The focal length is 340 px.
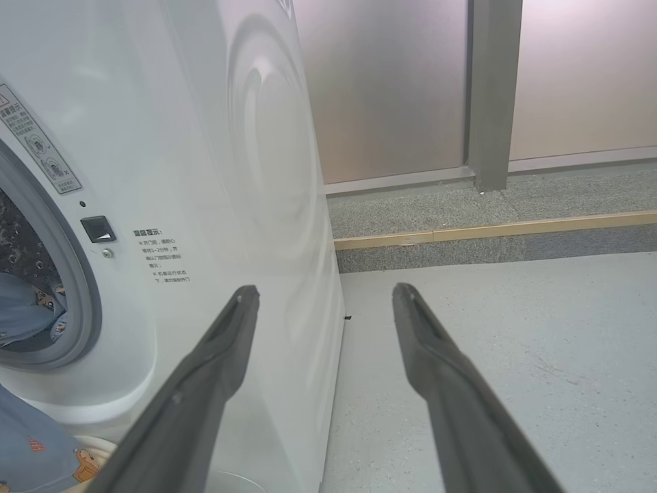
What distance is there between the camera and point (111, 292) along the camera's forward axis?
12.25 inches

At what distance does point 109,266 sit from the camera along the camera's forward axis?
0.966ft

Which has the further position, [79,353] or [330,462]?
[330,462]

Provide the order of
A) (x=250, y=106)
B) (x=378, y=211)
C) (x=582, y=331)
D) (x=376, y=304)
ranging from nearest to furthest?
1. (x=250, y=106)
2. (x=582, y=331)
3. (x=376, y=304)
4. (x=378, y=211)

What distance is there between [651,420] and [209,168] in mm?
751

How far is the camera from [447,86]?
1042 mm

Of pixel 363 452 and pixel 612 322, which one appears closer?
pixel 363 452

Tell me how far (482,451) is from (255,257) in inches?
11.29

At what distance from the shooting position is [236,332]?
3.51 inches

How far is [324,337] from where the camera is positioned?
0.607 metres

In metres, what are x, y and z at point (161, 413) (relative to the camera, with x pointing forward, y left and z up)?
(0.065, 0.033, -0.033)

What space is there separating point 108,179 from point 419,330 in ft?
0.771

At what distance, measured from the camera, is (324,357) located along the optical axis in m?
0.585

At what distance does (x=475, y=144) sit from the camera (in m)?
1.078

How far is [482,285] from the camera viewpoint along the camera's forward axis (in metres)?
0.875

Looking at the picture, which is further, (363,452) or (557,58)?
(557,58)

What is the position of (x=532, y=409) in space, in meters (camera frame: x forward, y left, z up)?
(0.575, -0.354, -0.283)

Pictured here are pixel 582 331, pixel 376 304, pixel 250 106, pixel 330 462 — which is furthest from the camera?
pixel 376 304

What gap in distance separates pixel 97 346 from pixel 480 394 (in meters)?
0.411

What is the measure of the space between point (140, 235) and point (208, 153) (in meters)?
0.080

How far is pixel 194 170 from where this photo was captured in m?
0.240

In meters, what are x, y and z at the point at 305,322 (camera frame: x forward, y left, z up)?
(0.486, 0.033, -0.109)

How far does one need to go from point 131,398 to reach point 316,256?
0.329 metres
